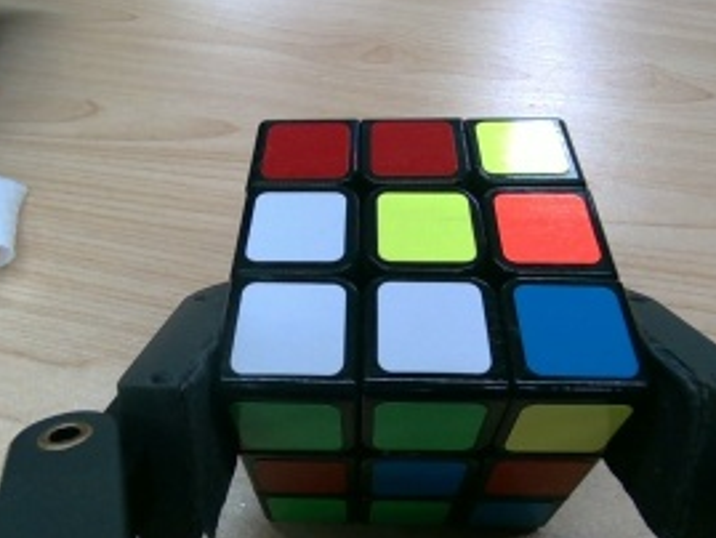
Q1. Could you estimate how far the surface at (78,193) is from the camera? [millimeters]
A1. ~176 mm

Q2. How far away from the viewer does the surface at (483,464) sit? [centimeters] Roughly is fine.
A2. ~8 cm

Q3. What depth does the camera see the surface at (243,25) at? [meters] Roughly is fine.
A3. ~0.24 m

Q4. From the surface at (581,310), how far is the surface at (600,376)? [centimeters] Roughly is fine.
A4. ~1 cm

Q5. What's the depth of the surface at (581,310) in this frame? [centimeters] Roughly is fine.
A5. ~7 cm

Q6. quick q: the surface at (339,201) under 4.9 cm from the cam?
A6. No

